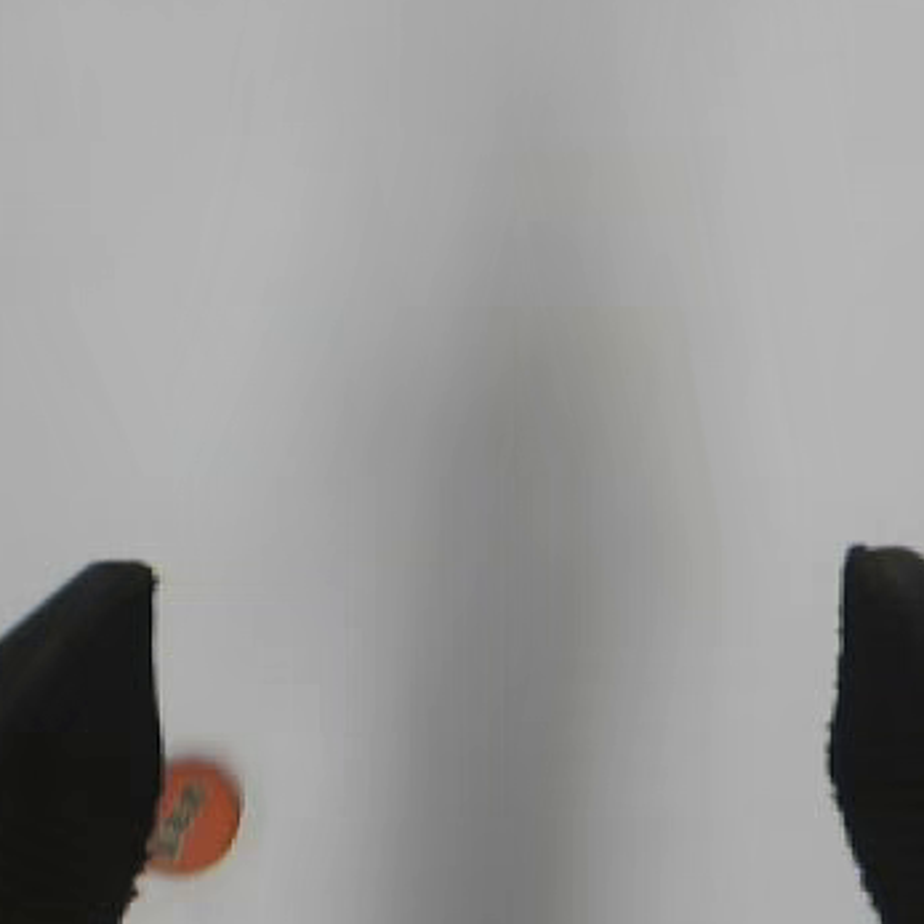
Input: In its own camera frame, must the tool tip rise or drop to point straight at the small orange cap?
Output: Down
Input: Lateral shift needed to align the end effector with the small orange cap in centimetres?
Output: Left 8.2 centimetres
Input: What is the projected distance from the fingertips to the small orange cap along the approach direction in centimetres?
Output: About 18.0 centimetres
